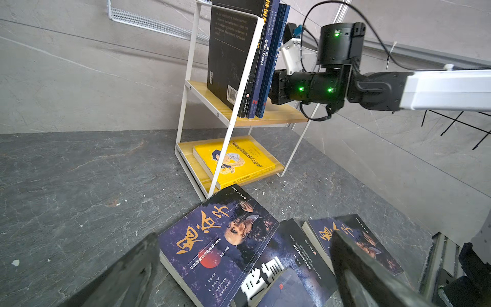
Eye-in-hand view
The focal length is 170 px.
Leaving out the nearer of the yellow book at (246, 162) and the dark book at (213, 244) to the camera, is the yellow book at (246, 162) the one left?
yes
In image coordinates where y increases downward, which object has the bigger y value: the black book at (232, 27) or the dark book at (213, 244)?
the dark book
Reading the photo as a north-up map, which of the dark book at (213, 244) or the navy book at (282, 16) would you reach first when walking in from its northern edge?
the navy book
